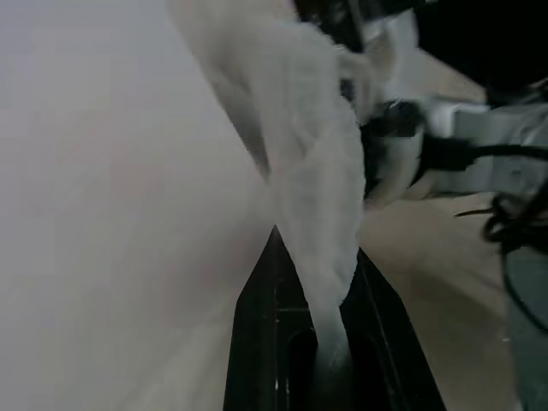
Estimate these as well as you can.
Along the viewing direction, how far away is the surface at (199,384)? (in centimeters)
Looks like 16.2 cm.
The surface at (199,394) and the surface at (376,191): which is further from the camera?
That's the surface at (376,191).
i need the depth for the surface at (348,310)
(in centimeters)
It's 6.1 cm away.
